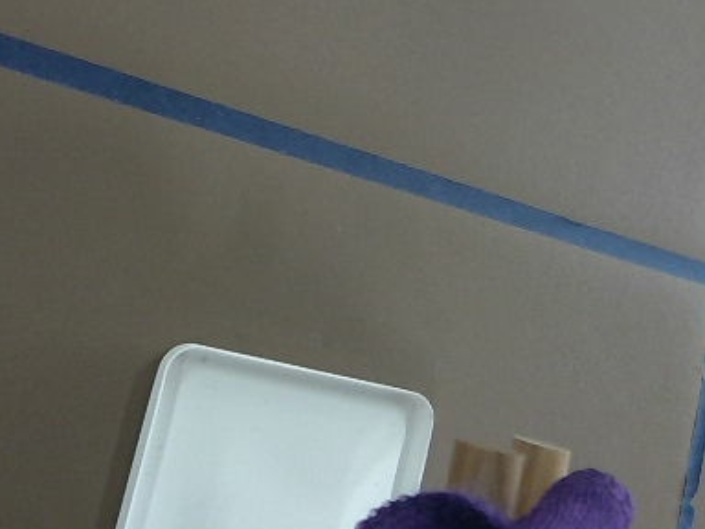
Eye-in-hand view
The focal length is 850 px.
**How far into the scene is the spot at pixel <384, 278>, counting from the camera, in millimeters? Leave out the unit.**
322

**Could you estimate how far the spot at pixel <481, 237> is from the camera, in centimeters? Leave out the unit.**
34.3

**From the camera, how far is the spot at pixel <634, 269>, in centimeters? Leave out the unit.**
38.4

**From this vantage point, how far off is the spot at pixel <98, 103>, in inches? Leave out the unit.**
10.6

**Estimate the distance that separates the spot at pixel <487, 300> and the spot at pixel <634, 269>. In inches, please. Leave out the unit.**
3.2

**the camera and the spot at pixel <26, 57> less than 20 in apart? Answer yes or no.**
yes

